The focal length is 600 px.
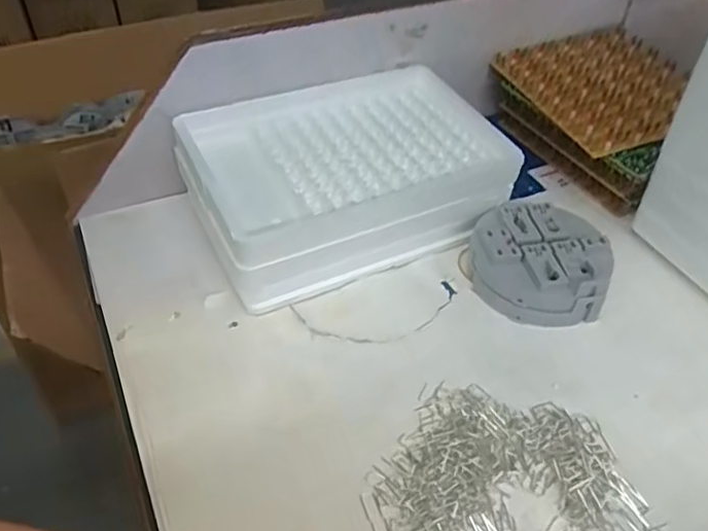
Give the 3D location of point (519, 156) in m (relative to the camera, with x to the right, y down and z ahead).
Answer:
(0.130, -0.085, 0.473)

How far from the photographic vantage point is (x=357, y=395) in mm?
394

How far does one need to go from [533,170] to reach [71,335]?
608mm

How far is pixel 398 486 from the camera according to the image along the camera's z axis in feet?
1.150

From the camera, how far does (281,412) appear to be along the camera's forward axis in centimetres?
38.5

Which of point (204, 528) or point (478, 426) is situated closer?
point (204, 528)

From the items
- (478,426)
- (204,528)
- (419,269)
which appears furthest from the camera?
(419,269)

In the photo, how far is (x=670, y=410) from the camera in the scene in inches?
15.61

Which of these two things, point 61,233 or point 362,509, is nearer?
point 362,509

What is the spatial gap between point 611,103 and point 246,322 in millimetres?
373

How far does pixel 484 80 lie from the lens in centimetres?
62.4

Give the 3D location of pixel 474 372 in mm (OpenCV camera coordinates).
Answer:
(82, 72, 409)

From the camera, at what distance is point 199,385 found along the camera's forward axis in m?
0.404

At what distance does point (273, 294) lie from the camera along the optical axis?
1.427 feet

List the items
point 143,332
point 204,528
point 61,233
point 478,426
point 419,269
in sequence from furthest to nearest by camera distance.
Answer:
point 61,233
point 419,269
point 143,332
point 478,426
point 204,528

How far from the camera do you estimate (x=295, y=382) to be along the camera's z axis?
403mm

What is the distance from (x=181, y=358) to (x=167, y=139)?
18.2 centimetres

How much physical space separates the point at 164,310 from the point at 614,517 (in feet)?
1.043

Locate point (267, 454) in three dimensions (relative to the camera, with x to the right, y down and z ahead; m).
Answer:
(-0.052, 0.113, 0.360)

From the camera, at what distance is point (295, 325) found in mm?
434

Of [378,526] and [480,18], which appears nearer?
[378,526]

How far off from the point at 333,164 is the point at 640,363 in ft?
0.873

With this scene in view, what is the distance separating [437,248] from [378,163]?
85 mm
